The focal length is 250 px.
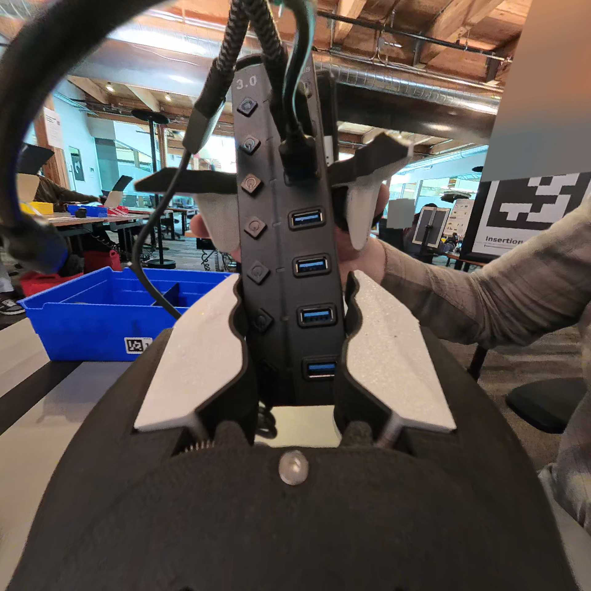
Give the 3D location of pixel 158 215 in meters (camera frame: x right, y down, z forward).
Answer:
(-0.086, -0.050, 0.155)

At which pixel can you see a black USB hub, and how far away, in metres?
(285, 243), 0.110 metres

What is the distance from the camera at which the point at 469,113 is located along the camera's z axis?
3999 millimetres

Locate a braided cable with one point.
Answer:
(223, 74)

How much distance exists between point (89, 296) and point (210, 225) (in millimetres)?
436

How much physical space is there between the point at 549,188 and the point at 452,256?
226.6 cm

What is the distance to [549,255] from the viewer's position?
1.009 feet

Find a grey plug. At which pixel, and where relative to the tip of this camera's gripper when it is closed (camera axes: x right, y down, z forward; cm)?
(199, 128), offset (-4.1, -6.0, -3.7)

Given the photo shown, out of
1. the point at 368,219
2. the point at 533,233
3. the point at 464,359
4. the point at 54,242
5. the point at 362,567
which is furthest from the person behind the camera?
the point at 464,359

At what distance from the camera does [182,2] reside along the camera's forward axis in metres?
2.887

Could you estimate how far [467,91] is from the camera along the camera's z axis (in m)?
3.504

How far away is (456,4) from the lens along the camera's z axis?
267.4 cm

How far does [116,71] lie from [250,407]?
5033mm

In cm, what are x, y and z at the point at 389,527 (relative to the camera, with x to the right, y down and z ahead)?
(1.6, 3.9, 4.2)

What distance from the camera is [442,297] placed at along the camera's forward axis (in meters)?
0.329

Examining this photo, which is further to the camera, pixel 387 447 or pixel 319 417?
pixel 319 417

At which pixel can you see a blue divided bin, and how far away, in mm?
(95, 320), 358 mm

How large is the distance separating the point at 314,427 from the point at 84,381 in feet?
1.067

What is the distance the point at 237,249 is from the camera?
204 mm

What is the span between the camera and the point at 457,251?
2980 mm

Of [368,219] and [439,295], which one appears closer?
[368,219]
